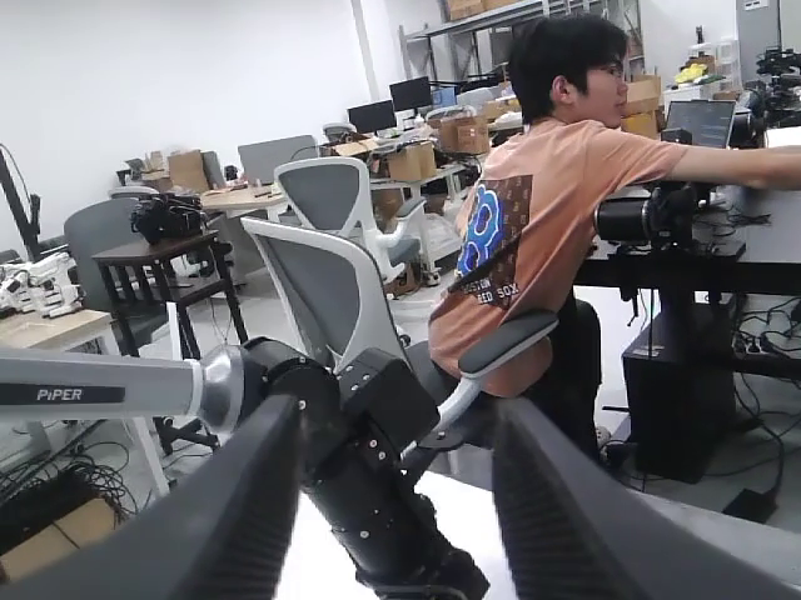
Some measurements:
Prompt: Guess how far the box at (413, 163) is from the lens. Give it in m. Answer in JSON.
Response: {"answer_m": 3.428}

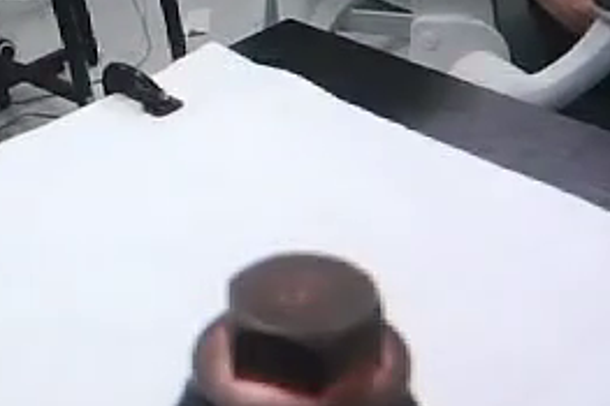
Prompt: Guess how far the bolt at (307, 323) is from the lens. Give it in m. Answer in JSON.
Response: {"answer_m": 0.103}

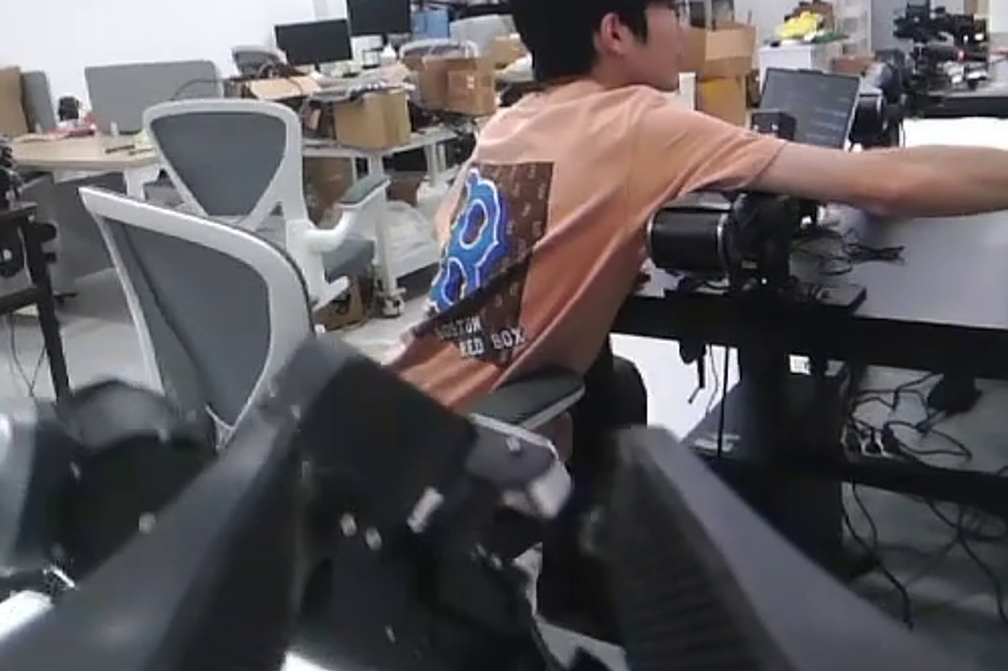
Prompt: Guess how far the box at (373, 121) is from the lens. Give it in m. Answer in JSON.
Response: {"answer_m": 3.464}

